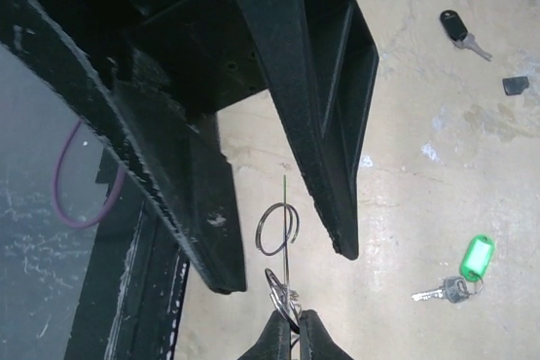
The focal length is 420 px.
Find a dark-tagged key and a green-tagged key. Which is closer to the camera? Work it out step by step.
Dark-tagged key: pixel (455, 28), depth ≈ 49.9 cm
Green-tagged key: pixel (481, 247), depth ≈ 41.2 cm
Compare the depths: 41.2 < 49.9
Closer: green-tagged key
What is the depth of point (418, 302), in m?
0.406
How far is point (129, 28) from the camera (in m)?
0.130
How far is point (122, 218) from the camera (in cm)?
47.1
